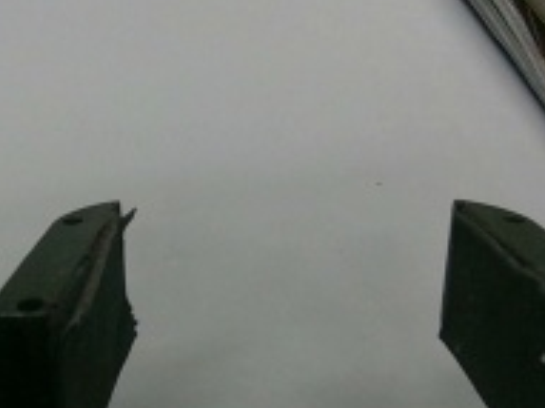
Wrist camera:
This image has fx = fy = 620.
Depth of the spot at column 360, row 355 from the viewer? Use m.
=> About 0.125 m.
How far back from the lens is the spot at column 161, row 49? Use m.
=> Around 0.183 m.
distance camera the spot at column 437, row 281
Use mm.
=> Its depth is about 138 mm.
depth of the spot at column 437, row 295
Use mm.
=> I'd say 135 mm.
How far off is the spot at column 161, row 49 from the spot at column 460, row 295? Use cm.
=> Roughly 12.3 cm in a straight line.
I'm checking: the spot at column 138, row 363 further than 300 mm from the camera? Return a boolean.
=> False
